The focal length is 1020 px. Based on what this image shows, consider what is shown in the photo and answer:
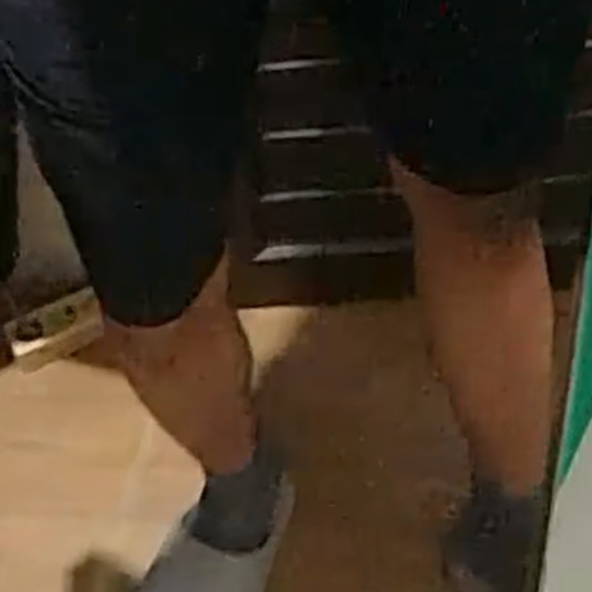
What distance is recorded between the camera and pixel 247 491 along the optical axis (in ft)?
3.465

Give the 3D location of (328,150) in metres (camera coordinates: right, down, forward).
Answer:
(0.023, -0.110, 0.791)

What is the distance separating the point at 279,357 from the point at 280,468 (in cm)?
12.5

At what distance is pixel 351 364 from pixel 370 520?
0.565 ft

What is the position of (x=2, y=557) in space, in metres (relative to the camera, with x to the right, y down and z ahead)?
(-0.318, 0.284, 1.065)

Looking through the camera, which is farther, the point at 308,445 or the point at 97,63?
the point at 308,445

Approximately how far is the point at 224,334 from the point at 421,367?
0.381 metres

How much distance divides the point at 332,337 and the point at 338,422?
9.7 centimetres

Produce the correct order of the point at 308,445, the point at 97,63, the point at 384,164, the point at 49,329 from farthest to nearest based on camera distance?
the point at 49,329 > the point at 308,445 > the point at 384,164 > the point at 97,63

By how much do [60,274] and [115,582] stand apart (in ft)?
1.334

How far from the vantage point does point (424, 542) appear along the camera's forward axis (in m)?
1.066

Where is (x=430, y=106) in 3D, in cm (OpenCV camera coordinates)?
(9.6, -13.7, 76.4)

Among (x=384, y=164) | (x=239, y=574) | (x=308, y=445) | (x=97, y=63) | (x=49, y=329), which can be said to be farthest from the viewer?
(x=49, y=329)

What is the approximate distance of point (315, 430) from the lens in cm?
111.5

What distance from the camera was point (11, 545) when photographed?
3.526 feet

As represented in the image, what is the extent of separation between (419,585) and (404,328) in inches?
10.98

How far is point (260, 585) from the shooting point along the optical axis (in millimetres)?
1029

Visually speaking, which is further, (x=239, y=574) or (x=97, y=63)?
(x=239, y=574)

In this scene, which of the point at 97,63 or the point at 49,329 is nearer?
the point at 97,63

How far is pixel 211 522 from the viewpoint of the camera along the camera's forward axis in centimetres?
102.3

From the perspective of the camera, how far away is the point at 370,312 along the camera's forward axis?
45.50 inches

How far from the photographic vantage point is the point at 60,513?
1.098 metres

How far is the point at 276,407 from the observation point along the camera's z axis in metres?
1.115
